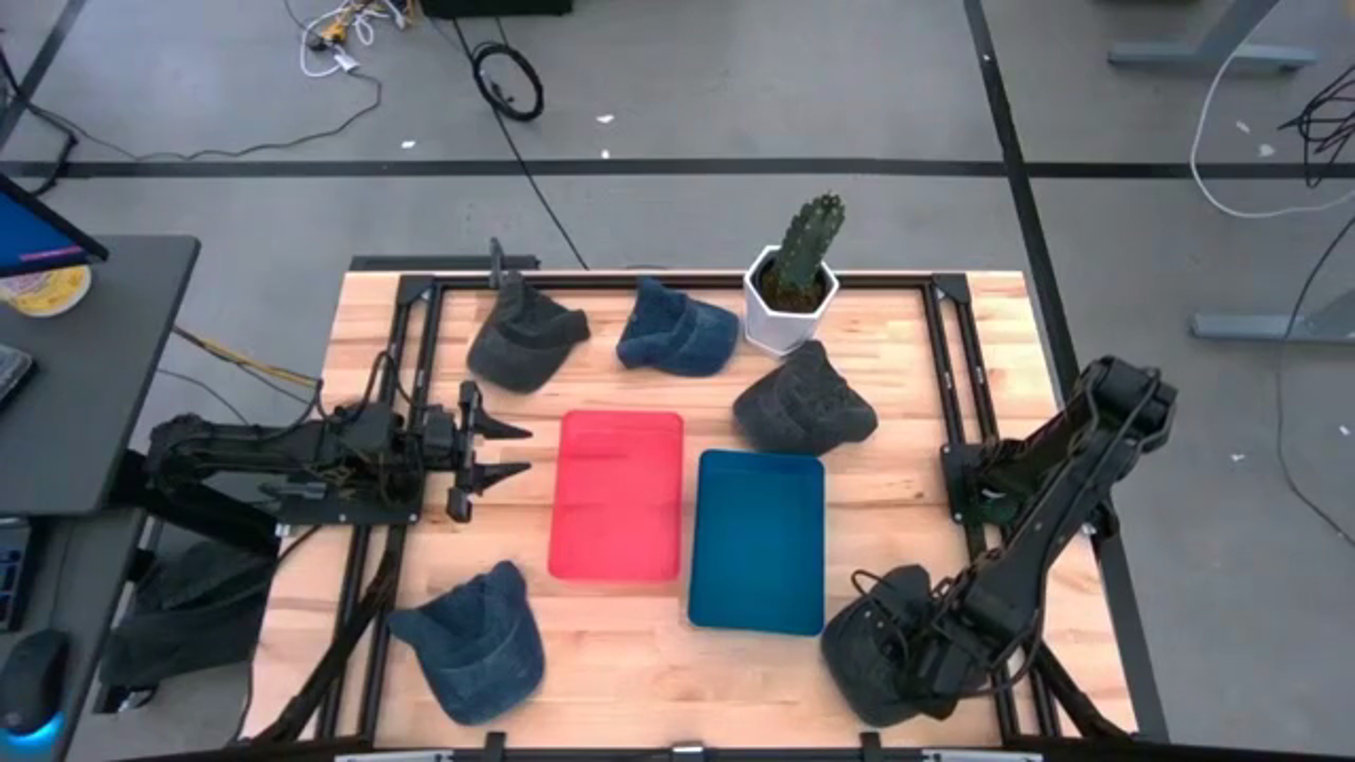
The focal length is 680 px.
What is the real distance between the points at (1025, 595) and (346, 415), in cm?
76.2
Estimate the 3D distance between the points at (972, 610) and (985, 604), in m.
0.01
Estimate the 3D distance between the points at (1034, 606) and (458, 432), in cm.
68.6
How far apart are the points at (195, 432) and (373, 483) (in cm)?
22.2
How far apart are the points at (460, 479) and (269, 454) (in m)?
0.25
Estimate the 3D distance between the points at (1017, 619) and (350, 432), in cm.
74.3
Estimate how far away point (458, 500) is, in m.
0.82
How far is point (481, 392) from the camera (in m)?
0.92
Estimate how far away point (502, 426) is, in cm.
88.4
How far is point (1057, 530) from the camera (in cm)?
64.9
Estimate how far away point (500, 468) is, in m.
0.86
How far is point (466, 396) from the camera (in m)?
0.88
